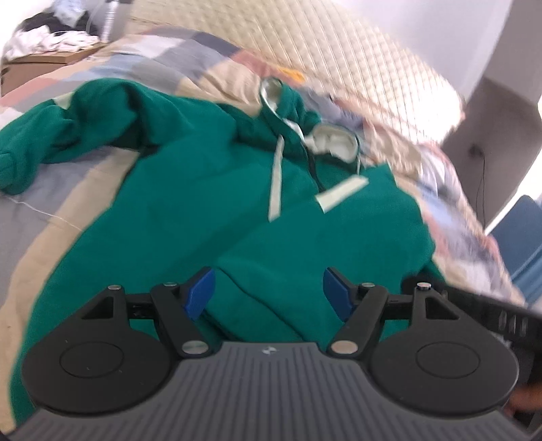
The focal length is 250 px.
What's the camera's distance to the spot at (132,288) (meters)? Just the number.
0.194
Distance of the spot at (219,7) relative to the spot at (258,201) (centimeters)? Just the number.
94.7
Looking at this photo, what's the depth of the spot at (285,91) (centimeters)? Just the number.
51.0
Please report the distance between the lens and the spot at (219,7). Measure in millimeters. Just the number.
780
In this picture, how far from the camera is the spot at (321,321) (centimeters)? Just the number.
25.4
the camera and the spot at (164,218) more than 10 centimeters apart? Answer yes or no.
yes
